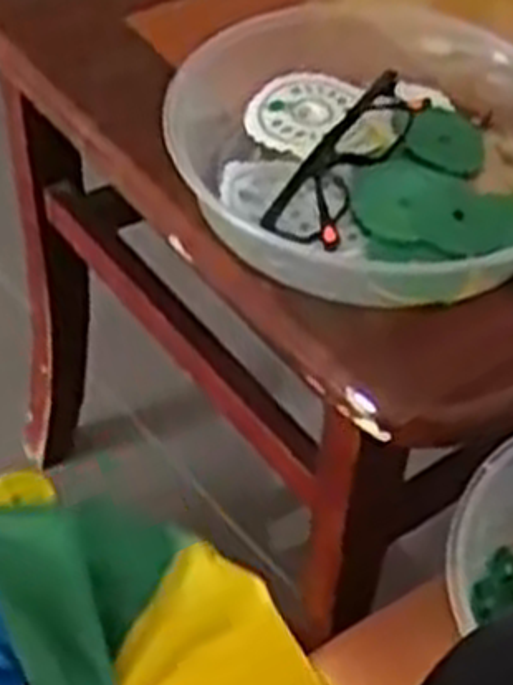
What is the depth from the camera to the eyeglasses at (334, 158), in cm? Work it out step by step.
Edge pixels: (398, 75), (280, 237)
True size across the line of sight ≈ 10.7 cm
Size in pixels = √((398 - 280)² + (237 - 75)²) = 200 px
Focal length ≈ 1280 px
Distance from the camera = focal length · true size / size in pixels = 1280 · 10.7 / 200 = 68.5 cm
